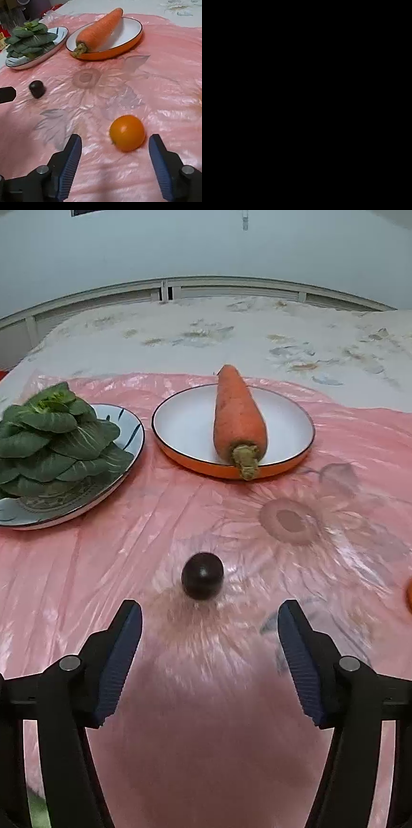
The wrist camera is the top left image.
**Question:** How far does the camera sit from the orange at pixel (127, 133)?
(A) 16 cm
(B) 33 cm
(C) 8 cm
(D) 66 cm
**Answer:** A

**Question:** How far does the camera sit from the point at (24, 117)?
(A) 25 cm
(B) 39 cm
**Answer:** A

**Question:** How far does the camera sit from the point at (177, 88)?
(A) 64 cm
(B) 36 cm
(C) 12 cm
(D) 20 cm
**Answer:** D

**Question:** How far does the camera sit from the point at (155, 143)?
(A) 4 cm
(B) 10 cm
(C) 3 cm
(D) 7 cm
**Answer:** B

